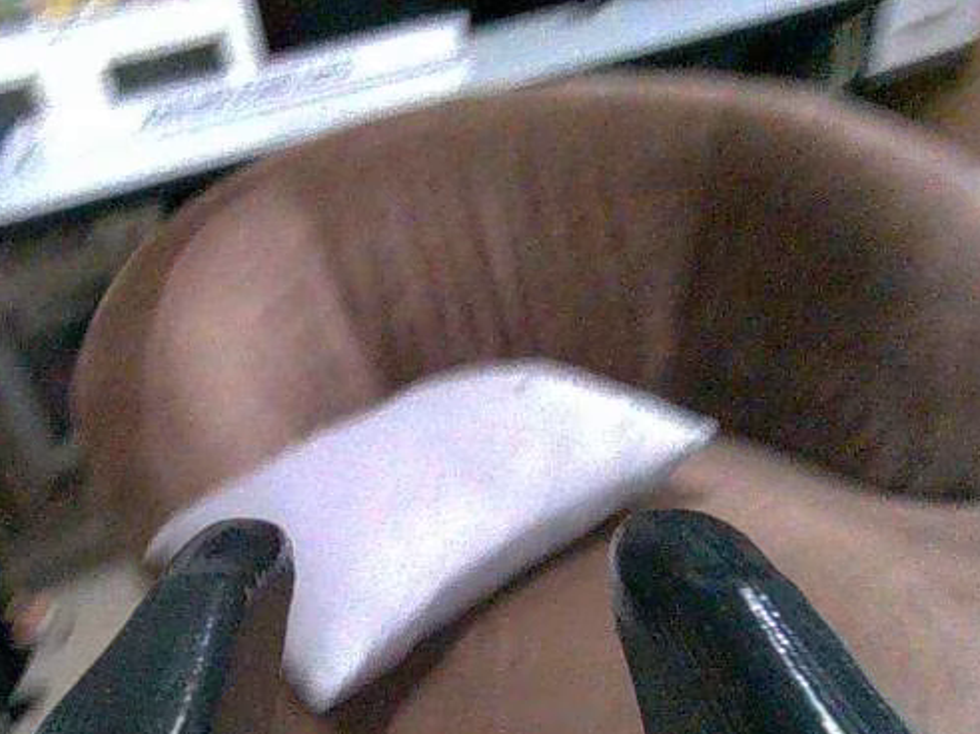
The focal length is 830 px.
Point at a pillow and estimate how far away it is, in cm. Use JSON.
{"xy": [414, 505], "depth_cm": 61.9}
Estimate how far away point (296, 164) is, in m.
0.904
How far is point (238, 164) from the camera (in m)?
0.963
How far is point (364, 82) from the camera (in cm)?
129.7
